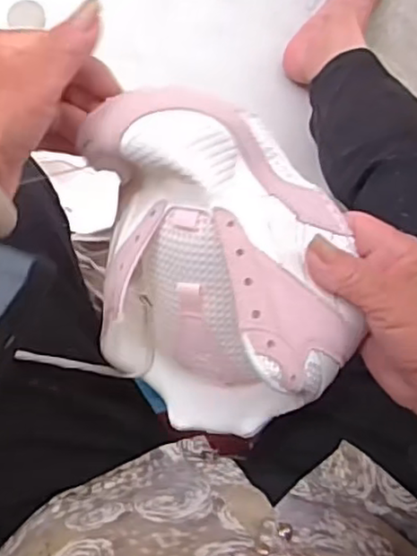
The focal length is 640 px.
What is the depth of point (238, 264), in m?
0.321
